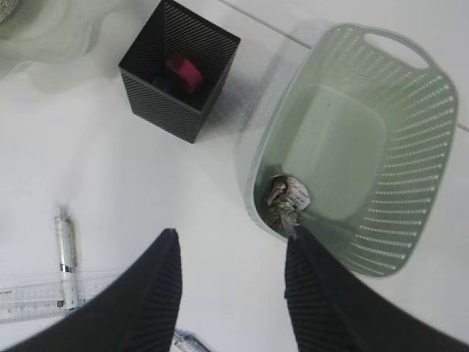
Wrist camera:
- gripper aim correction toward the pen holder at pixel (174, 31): 4.6 centimetres to the left; 4.6 centimetres up.
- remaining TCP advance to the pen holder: 23.9 centimetres.
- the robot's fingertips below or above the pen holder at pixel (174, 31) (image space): Below.
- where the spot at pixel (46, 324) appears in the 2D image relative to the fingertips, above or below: Below.
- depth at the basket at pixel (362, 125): 41.2 centimetres.
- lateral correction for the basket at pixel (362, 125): Right.
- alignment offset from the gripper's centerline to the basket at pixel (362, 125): 15.4 centimetres to the right; 5.9 centimetres down.
